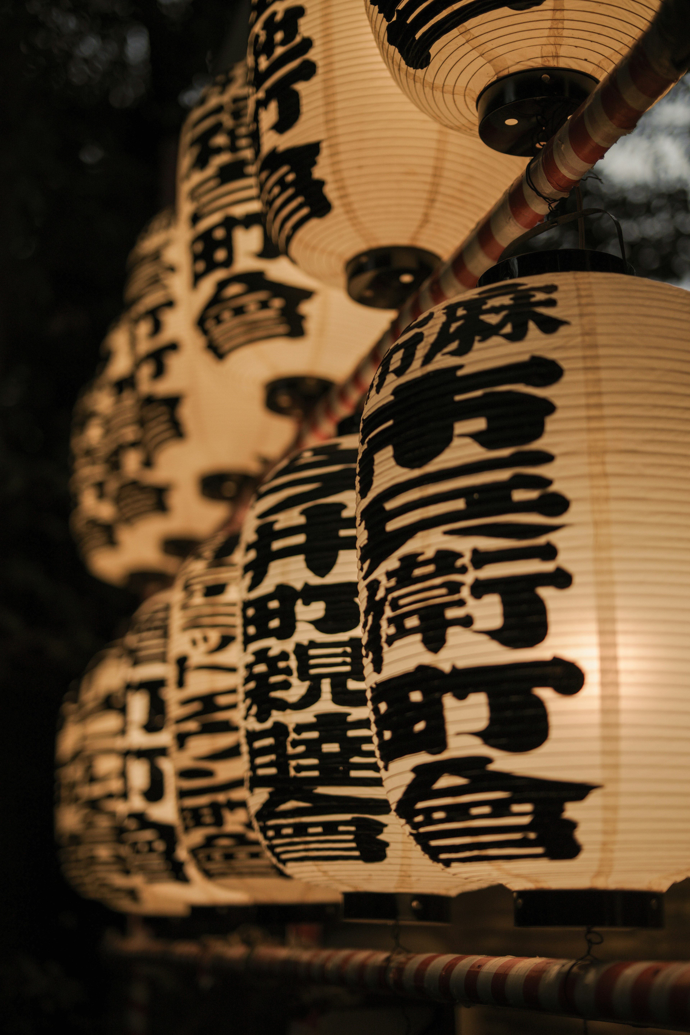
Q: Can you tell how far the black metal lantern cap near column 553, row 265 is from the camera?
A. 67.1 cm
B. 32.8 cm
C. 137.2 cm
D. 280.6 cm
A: C
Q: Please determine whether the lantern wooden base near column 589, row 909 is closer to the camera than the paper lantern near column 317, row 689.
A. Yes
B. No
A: A
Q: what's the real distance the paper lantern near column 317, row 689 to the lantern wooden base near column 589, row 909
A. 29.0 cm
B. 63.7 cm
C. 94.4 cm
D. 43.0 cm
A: D
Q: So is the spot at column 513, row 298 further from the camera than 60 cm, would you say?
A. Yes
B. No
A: A
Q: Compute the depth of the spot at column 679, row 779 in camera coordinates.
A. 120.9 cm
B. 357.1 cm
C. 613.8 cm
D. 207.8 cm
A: A
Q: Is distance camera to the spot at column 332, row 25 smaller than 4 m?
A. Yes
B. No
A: A
